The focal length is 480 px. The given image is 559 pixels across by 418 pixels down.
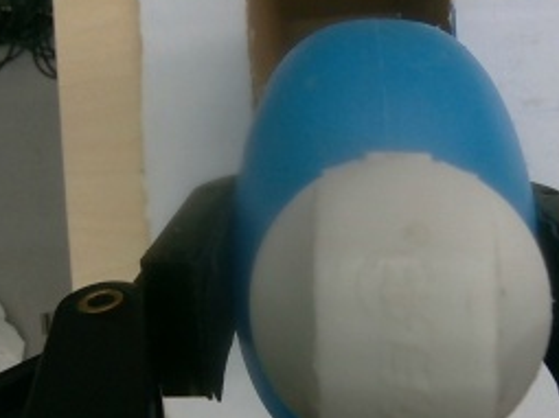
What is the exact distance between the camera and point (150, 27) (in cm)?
42.2

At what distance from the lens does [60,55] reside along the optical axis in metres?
0.450

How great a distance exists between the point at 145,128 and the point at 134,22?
0.315ft

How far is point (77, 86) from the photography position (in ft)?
1.459

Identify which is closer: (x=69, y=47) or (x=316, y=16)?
(x=316, y=16)

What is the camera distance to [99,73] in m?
0.439

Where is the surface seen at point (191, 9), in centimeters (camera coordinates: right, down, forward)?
(-7.5, -17.2, 41.4)

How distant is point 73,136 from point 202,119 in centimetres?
12.5

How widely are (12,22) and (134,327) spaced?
132.0cm

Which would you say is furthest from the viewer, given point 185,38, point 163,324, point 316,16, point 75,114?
point 75,114

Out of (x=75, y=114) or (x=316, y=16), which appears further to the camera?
(x=75, y=114)

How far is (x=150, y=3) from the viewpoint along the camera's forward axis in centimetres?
42.2

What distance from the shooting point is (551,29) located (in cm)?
36.0

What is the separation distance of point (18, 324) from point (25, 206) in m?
0.281

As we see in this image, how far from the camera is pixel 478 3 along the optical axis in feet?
1.213

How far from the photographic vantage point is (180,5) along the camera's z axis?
0.416m

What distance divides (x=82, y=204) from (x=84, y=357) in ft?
1.353

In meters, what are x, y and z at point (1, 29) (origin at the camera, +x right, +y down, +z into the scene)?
(-0.648, -0.422, 1.162)

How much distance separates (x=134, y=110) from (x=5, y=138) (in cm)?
93.4

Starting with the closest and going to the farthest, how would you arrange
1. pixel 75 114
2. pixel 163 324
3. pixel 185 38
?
pixel 163 324, pixel 185 38, pixel 75 114

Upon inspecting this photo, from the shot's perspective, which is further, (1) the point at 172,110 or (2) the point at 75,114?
(2) the point at 75,114

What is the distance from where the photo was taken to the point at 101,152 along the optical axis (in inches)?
17.34

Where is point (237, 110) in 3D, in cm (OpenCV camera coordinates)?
(-3.4, -8.4, 40.6)
